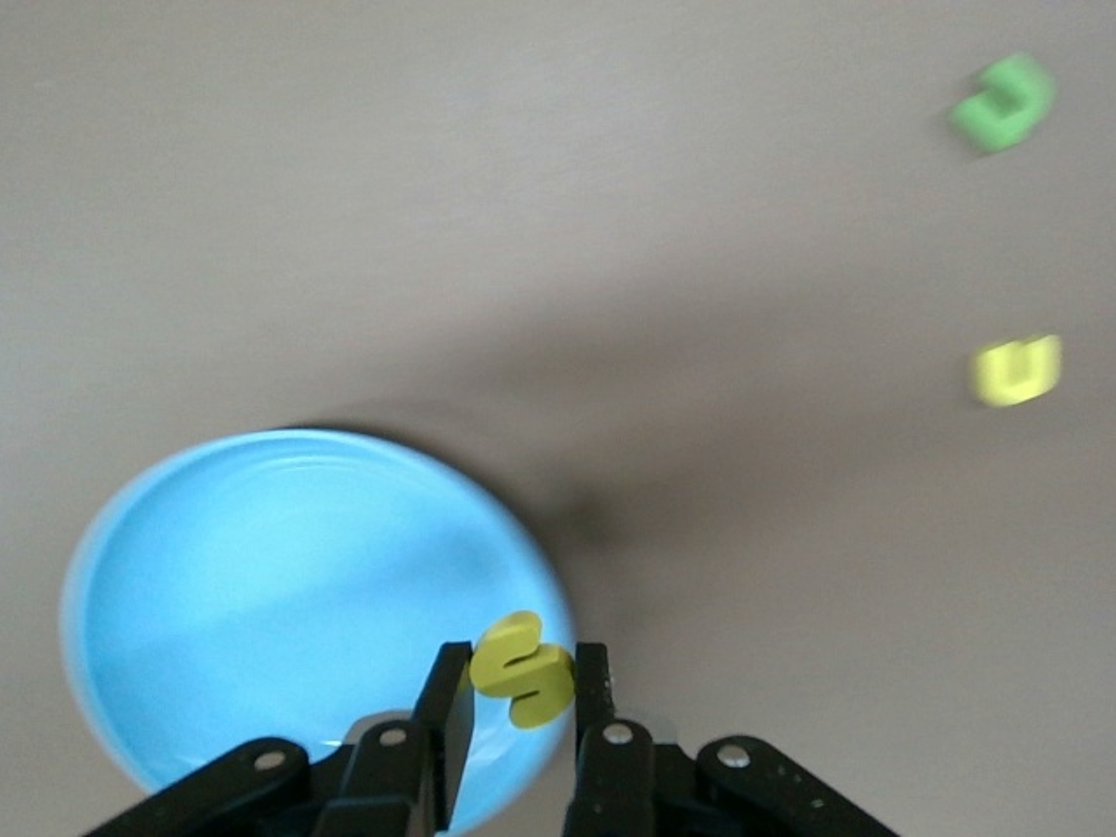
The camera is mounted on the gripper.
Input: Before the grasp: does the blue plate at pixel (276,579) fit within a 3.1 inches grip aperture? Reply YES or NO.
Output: NO
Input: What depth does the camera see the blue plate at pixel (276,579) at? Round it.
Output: 11 inches
